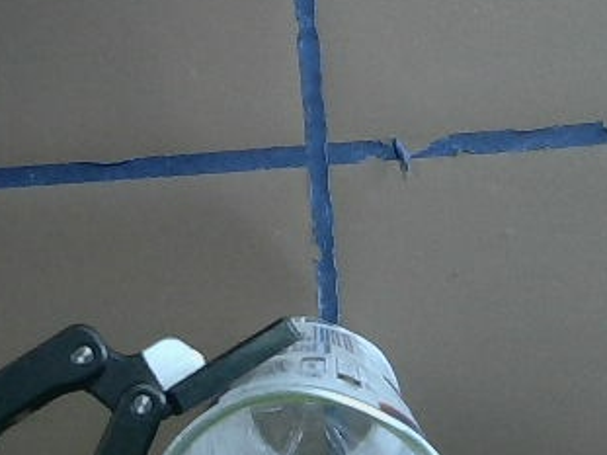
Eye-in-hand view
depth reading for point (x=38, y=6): 41.6 cm
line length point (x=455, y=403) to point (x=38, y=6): 26.6 cm
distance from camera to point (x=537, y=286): 41.5 cm
